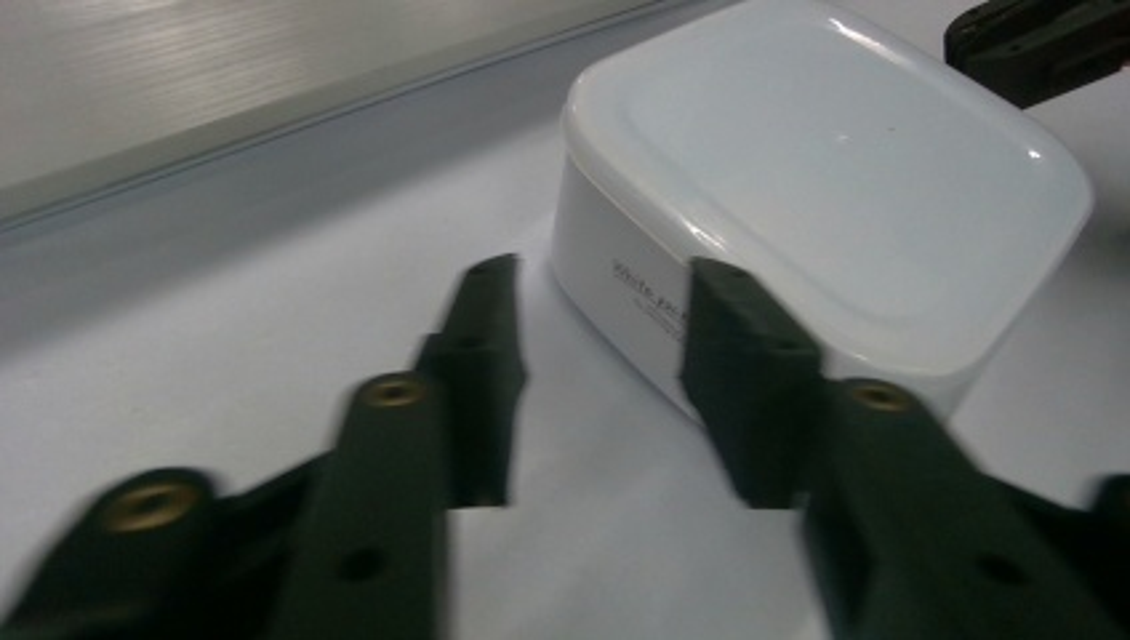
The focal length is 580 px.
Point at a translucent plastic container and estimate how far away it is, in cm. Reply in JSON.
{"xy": [790, 153], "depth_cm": 14.1}
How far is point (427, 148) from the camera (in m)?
0.216
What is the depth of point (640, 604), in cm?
13.8
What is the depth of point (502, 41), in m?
0.242
